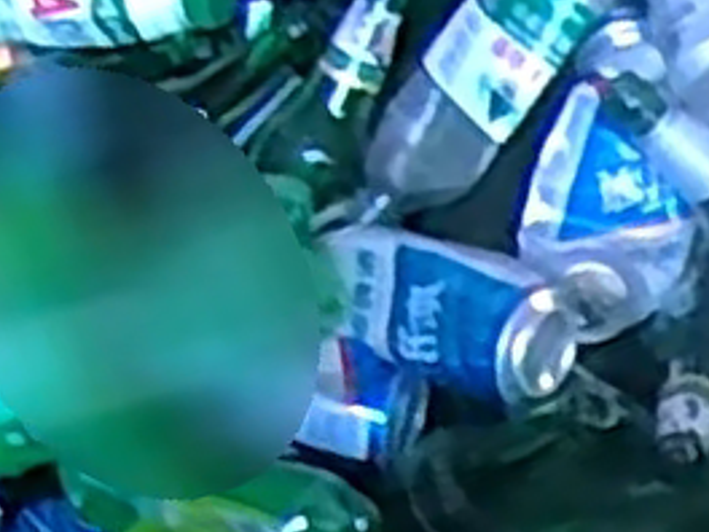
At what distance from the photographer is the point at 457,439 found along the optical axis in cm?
87.5

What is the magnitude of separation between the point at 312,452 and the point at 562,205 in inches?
7.99

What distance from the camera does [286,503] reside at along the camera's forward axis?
0.867 metres

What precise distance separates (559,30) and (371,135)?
128 millimetres

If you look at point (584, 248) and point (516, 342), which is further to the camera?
point (584, 248)

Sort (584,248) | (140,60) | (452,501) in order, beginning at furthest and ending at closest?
(140,60) > (584,248) > (452,501)

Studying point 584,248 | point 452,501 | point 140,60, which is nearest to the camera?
point 452,501

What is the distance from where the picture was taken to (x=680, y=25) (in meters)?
0.932

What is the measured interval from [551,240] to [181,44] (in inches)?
11.53

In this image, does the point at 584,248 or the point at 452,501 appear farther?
the point at 584,248

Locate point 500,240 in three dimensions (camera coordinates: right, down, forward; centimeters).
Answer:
(8.2, -1.4, 98.1)

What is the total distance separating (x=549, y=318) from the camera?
0.893 meters

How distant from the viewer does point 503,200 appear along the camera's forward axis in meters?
0.992

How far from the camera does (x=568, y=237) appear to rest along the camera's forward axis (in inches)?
38.92

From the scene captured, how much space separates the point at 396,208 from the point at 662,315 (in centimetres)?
16.5

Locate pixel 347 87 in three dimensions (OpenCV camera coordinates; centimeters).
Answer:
(-0.4, -10.1, 99.8)

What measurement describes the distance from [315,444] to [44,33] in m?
0.369

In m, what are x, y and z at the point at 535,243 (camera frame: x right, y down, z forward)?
(0.102, -0.013, 0.989)

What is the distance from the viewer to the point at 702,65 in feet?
3.050

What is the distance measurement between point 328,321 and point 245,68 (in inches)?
8.53

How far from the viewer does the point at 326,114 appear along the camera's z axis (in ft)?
3.287

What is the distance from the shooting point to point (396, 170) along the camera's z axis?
102.3 cm

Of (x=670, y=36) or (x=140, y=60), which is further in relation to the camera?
(x=140, y=60)
